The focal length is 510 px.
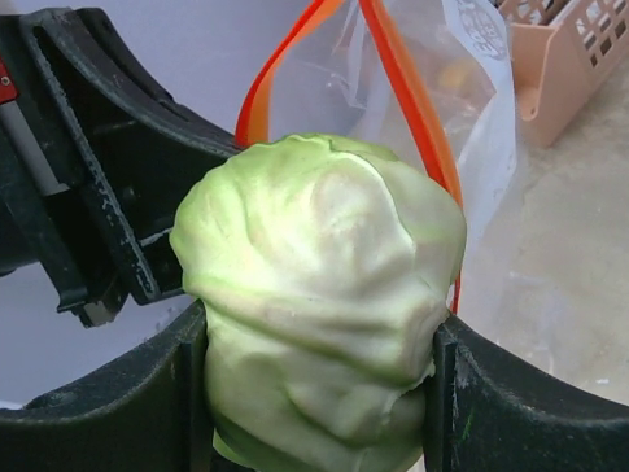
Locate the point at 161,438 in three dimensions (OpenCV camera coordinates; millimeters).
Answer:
(-25, 34, 84)

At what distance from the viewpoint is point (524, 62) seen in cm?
49.6

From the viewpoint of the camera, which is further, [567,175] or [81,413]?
[567,175]

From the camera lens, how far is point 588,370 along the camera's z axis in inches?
13.83

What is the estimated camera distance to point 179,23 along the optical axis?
604mm

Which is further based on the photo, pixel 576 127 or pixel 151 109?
pixel 576 127

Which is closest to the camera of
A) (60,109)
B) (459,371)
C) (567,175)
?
(459,371)

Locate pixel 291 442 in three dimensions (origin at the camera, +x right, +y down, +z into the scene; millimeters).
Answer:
(-5, 44, 107)

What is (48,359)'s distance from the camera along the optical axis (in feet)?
2.287

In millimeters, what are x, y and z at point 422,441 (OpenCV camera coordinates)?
(26, 49, 119)

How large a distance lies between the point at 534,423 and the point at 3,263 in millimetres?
183

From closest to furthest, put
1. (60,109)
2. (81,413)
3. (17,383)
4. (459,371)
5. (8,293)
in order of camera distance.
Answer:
1. (81,413)
2. (459,371)
3. (60,109)
4. (8,293)
5. (17,383)

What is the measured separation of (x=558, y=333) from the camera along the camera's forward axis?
1.243 feet

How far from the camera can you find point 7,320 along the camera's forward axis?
652 mm

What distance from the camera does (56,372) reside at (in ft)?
2.329

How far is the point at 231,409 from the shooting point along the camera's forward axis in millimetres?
108

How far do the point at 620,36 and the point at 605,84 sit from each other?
0.043 meters

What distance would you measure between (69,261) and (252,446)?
91 millimetres

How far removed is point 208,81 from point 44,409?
623 mm

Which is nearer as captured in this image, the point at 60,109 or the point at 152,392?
the point at 152,392

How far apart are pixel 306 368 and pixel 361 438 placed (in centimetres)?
1.9

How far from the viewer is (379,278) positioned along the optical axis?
0.107 metres

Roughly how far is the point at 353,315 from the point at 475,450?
3.5 centimetres
